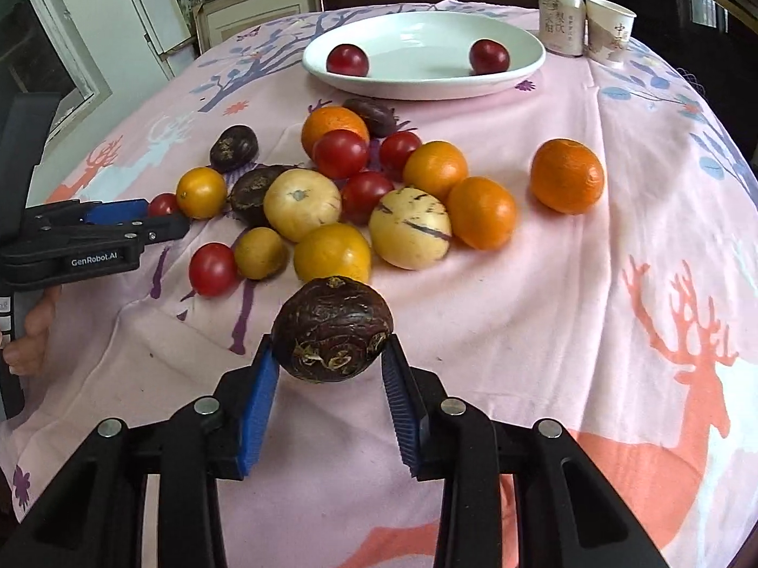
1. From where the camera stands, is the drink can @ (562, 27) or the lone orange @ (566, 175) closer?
That would be the lone orange.
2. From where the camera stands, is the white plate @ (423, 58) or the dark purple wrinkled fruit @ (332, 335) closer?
That would be the dark purple wrinkled fruit.
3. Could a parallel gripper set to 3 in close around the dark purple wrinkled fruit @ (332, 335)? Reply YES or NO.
YES
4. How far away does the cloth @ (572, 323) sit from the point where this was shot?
4.8 in from the camera.
